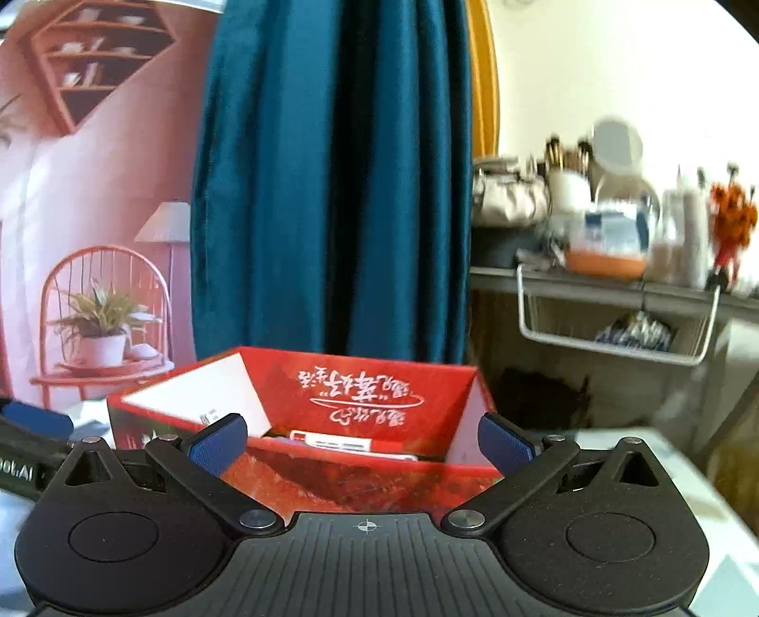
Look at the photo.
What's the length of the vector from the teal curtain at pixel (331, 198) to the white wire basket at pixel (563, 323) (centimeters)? 45.9
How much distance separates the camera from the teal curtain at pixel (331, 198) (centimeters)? 51.0
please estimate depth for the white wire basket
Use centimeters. 57.5
